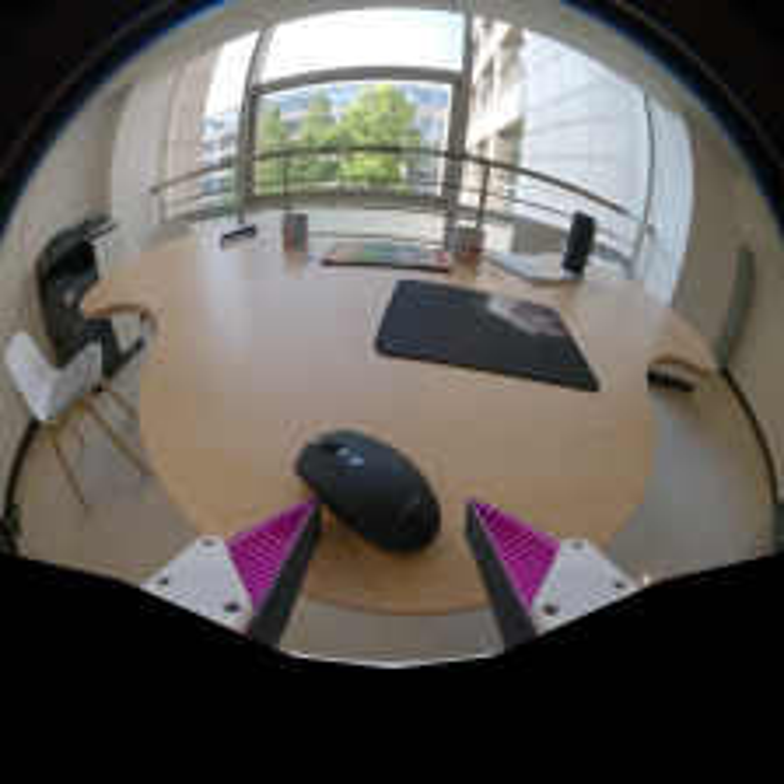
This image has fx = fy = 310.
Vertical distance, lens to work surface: 19.5cm
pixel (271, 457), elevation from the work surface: 0.0cm
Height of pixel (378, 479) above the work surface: 3.6cm
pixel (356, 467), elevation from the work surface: 3.5cm
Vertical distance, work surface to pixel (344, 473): 3.4cm
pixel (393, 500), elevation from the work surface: 3.3cm
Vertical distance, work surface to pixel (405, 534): 2.3cm
